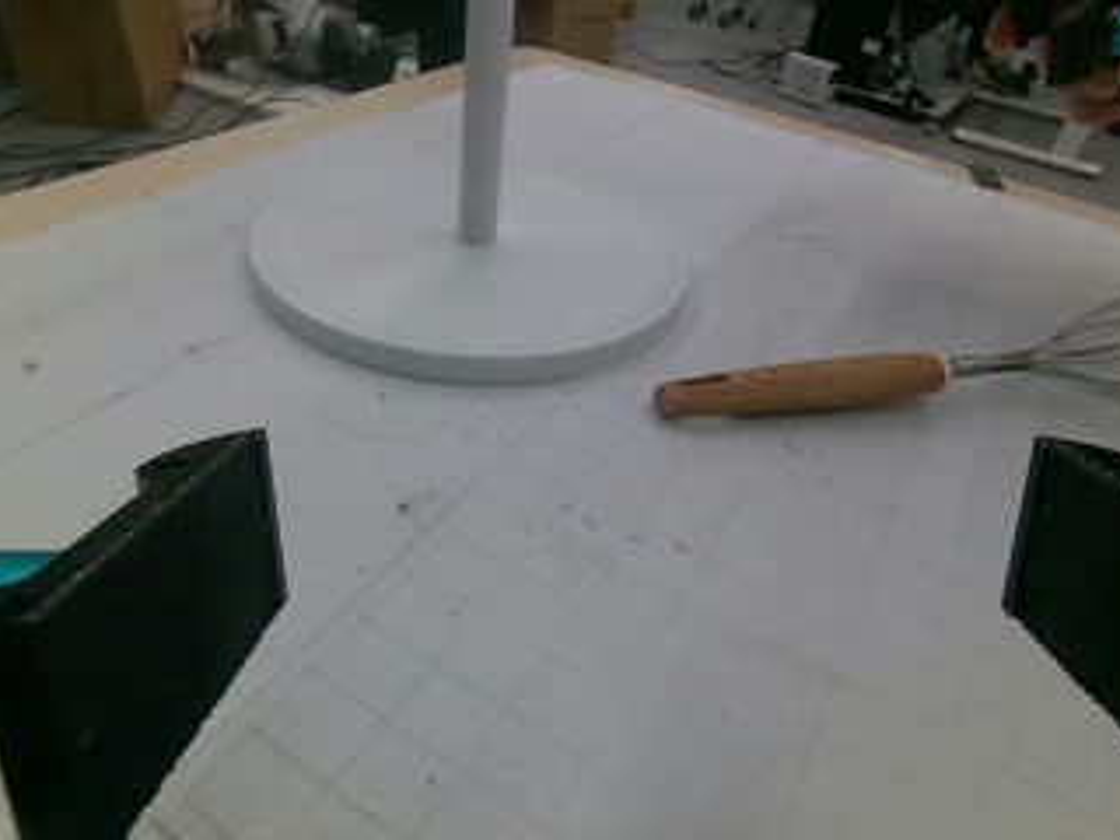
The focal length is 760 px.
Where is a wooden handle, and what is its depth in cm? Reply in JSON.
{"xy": [859, 379], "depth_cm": 30.3}
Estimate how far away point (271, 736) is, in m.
0.178
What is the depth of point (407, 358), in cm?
29.6
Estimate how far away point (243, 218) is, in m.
0.389
